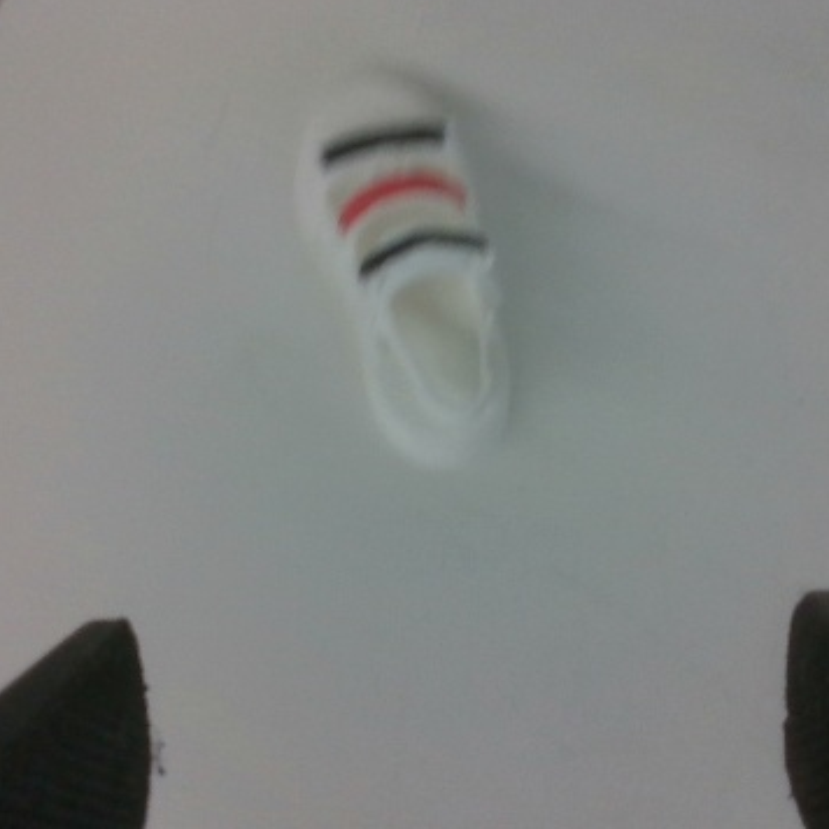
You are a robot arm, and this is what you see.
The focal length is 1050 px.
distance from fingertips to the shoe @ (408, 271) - 20 centimeters
